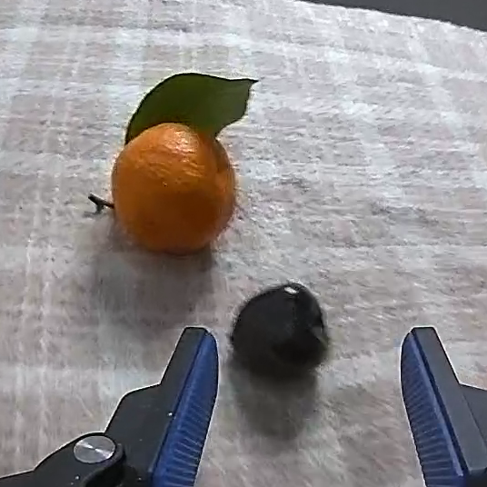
Would a ruler show the small orange fruit @ 172,179 as wider than 5cm? No.
What is the distance between the camera and the small orange fruit @ 172,179 (centimeters)? Reply in plain English. Somewhere near 14.6cm.
